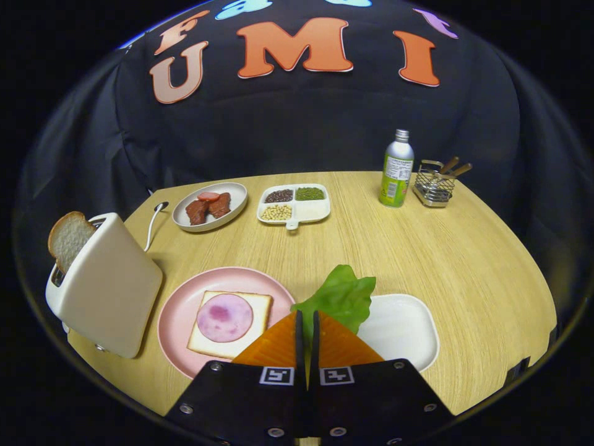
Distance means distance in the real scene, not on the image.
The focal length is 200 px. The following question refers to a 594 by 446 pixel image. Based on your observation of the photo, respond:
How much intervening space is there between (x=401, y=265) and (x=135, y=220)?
2.376 ft

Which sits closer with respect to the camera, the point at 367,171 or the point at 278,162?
the point at 367,171

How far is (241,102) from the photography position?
561mm

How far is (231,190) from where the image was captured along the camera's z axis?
0.549 meters

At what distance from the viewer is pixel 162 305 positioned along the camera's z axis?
258mm

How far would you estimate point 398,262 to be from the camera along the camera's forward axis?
311 millimetres

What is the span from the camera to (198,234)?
0.416 metres

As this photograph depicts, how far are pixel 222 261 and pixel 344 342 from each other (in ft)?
0.990

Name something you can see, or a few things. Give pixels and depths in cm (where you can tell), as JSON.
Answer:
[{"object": "white tray", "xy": [408, 328], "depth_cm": 20.0}, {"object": "pink plate", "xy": [179, 310], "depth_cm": 23.6}, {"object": "wire cutlery basket", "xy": [434, 184]}, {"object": "white toaster", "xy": [108, 294]}, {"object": "green bottle", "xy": [396, 170], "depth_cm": 38.6}, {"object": "green lettuce leaf", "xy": [340, 297], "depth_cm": 15.0}]

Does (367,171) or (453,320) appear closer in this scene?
(453,320)

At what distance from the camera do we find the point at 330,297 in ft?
0.492

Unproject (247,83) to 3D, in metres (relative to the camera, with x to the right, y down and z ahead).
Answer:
(-0.174, -0.533, 0.506)

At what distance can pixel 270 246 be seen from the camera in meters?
0.374

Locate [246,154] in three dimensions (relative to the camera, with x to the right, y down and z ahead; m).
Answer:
(-0.191, -0.294, 0.706)

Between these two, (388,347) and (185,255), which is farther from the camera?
(185,255)

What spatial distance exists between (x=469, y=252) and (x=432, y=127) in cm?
53.2

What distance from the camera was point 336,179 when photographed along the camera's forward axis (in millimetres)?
596

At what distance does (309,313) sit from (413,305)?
0.183m
